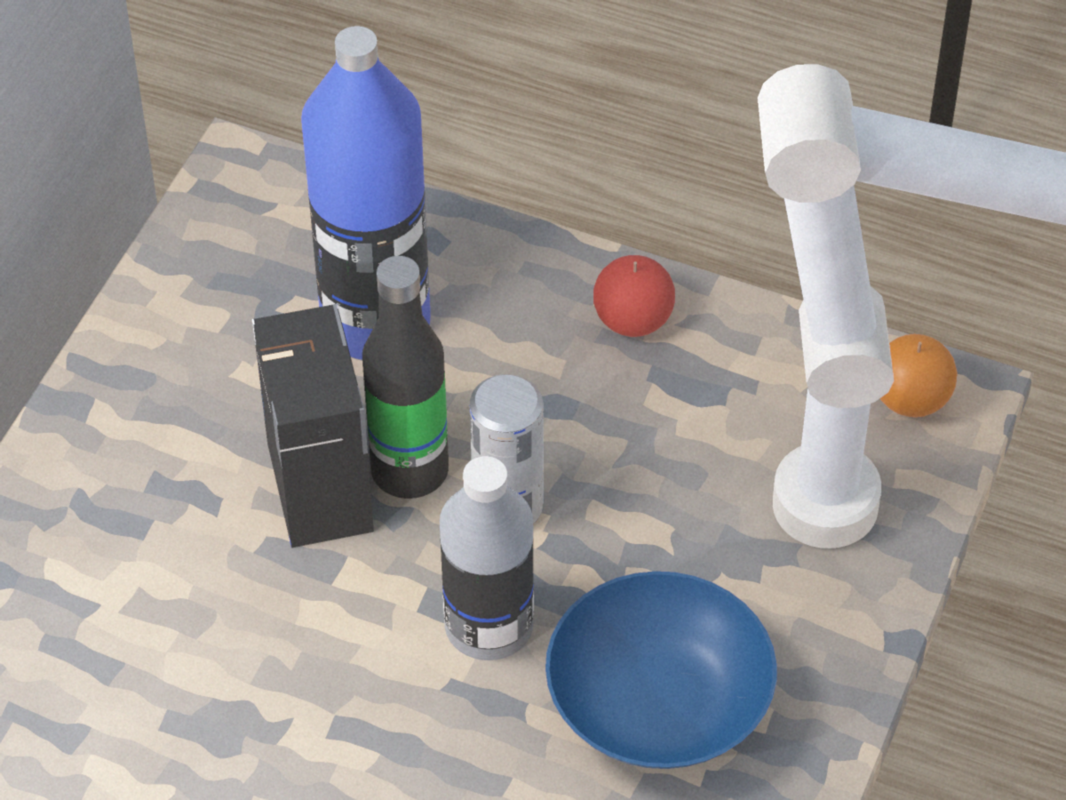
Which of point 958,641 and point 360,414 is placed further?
point 958,641

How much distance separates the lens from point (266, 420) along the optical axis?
2234mm

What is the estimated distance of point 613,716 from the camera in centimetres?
212.5

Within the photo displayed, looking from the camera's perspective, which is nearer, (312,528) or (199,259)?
(312,528)

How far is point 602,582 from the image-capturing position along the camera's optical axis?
2.202m

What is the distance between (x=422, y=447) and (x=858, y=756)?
1.293 ft

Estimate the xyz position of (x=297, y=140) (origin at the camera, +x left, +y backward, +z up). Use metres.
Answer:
(0.286, -3.591, 0.315)

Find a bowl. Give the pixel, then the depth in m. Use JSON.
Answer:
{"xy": [661, 669], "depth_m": 2.150}

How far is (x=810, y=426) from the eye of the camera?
214.2 centimetres

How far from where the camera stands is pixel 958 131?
1.937 m

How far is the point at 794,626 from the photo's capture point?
2178 millimetres

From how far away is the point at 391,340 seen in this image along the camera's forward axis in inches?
83.48

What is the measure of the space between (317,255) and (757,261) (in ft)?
4.189

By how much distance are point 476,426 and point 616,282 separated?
228 mm

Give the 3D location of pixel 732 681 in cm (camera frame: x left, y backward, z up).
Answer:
(-14.4, -213.6, -20.3)

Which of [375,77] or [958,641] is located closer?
[375,77]

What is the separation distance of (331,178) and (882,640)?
0.527 metres

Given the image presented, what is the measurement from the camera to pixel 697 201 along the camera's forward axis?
3528 millimetres

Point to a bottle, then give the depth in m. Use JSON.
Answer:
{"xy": [363, 182], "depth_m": 2.166}
